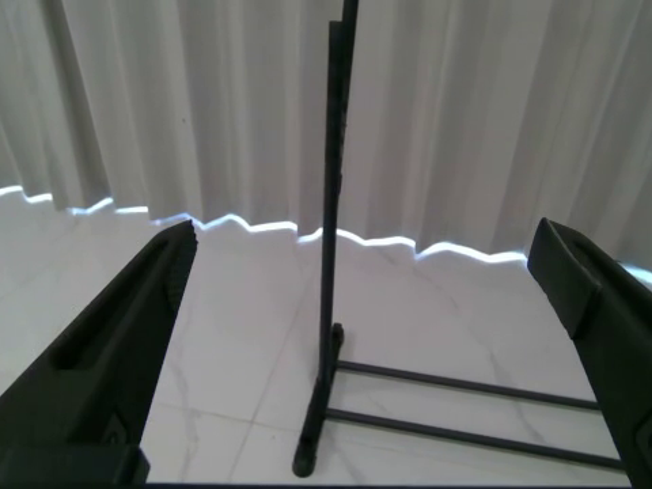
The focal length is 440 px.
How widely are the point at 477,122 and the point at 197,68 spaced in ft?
2.729

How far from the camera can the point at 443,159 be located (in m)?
1.324

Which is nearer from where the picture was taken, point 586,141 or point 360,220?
point 586,141

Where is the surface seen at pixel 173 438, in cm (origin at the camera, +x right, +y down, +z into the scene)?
(-29.9, 38.0, 86.6)

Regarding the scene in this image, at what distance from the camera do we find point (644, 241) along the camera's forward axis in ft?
4.463

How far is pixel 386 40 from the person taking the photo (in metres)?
1.189

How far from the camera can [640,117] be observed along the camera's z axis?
116.8 centimetres

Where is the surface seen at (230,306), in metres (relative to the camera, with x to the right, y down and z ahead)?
(-0.259, 0.168, 1.207)

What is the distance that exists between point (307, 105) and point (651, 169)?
3.237 ft

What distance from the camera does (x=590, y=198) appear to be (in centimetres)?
130.3

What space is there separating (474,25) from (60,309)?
1306 mm

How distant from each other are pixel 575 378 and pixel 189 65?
1.333 metres

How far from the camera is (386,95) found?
1261 millimetres

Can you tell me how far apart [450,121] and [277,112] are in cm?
51.1

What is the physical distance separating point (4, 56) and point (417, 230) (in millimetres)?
1421

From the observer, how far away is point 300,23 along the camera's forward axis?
1193 millimetres

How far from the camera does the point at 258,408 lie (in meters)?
0.938

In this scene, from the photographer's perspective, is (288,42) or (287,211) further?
(287,211)

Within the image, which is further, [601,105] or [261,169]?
[261,169]

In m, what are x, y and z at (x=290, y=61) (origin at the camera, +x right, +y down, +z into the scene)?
(-0.101, -0.517, 1.254)

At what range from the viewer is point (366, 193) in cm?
142.1
